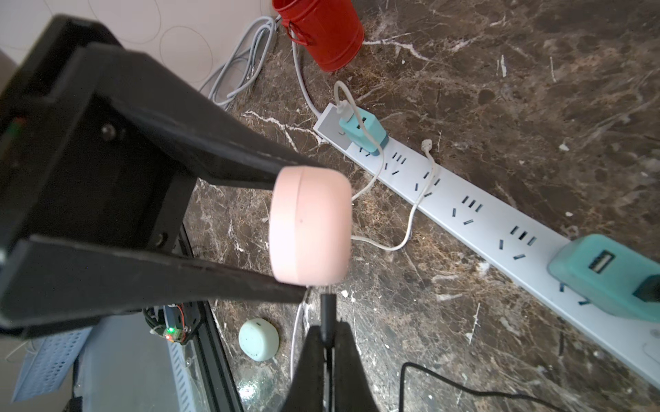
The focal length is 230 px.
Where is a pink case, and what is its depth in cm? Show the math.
Pixel: (310, 206)
Edges: (269, 224), (351, 227)
Apparent size = sqrt((351 - 269)^2 + (227 - 224)^2) = 82 px
True size ≈ 2.6 cm
Depth = focal length * true size / apparent size = 230 * 2.6 / 82 = 7.3 cm
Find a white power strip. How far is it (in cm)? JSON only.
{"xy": [512, 241], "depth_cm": 18.3}
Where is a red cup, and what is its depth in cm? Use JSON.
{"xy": [324, 23], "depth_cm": 32.0}
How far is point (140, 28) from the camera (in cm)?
45.6
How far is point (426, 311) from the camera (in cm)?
23.0
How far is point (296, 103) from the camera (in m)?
0.42
